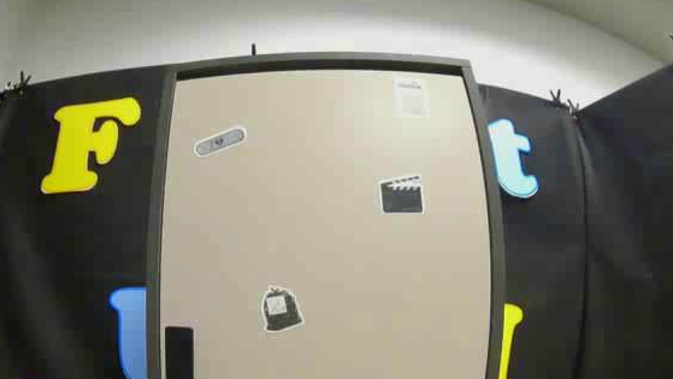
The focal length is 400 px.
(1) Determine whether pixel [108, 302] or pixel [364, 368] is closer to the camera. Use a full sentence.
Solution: Comparing pixel [108, 302] with pixel [364, 368], the nearer to the camera is pixel [364, 368].
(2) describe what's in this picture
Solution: a big beige panel with a dark frame and a few stickers stands in front of black curtains with large yellow and blue letters on them.
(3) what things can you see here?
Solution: there's a beige panel with a dark frame, some stickers on it, black fabric behind it, and blue and yellow letters.
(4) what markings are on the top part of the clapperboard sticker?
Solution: it has slanted black and white stripes.
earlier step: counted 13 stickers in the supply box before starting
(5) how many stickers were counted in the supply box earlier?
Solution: 13 stickers were counted in the supply box.
